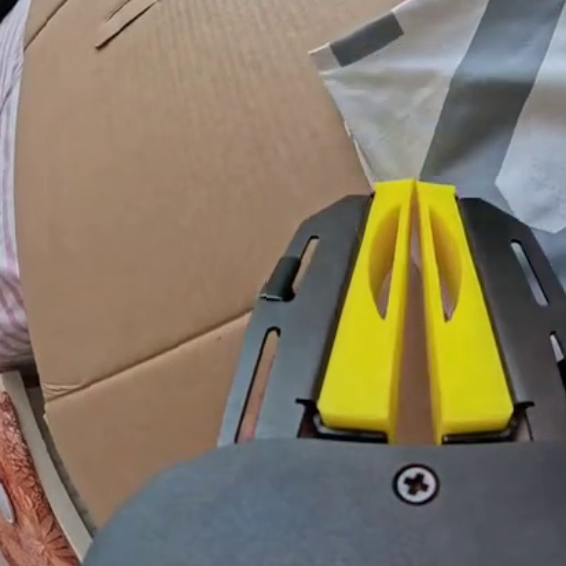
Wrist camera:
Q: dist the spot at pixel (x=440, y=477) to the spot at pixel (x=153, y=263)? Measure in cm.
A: Around 32.5 cm.
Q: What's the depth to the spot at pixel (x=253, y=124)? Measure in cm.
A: 29.2 cm, roughly.
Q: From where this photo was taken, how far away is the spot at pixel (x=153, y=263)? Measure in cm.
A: Around 34.5 cm.
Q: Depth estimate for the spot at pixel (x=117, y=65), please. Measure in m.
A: Roughly 0.396 m from the viewpoint.
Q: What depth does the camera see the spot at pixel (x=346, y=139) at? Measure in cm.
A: Around 25.2 cm.
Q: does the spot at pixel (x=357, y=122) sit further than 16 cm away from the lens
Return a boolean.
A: True
